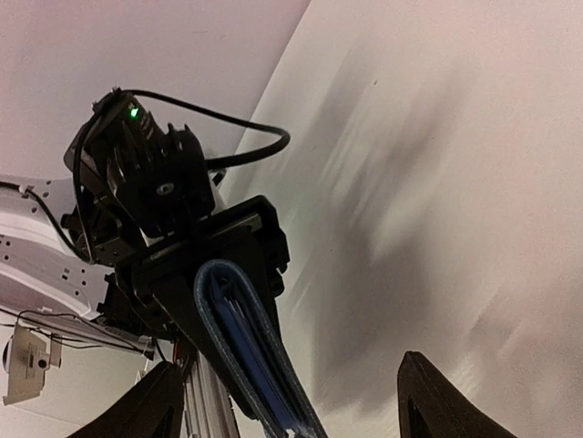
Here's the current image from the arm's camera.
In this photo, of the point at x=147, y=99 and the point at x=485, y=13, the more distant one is the point at x=147, y=99.
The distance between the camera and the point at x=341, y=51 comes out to 30.9 cm.
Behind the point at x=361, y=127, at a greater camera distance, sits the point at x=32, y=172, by 22.6 cm.
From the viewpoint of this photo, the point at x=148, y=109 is 49.6 cm away.
